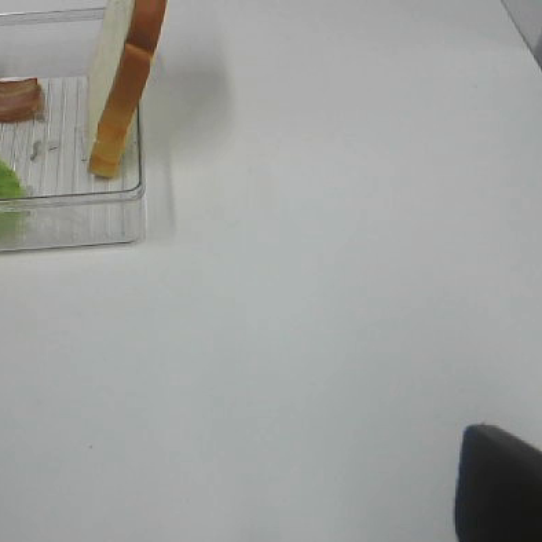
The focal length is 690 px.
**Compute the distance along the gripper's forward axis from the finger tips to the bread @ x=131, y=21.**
About 30.3 cm.

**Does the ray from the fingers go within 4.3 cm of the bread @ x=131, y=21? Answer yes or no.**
No

